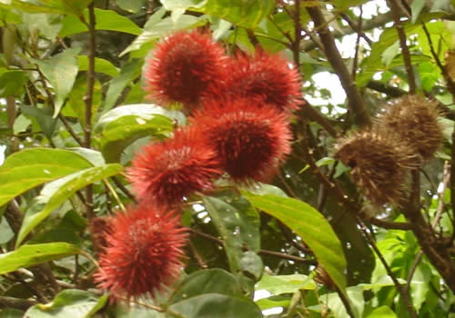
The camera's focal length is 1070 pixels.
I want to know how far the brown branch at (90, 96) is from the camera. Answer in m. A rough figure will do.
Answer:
It's about 0.66 m away.
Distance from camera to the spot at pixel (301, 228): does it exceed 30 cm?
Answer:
yes
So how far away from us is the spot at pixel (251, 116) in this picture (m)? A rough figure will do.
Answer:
Roughly 0.57 m from the viewpoint.
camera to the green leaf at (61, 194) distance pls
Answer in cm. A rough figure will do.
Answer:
Close to 56 cm.
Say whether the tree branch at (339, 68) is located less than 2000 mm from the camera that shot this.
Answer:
yes
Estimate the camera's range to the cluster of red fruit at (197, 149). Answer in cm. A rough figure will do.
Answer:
That's 55 cm.
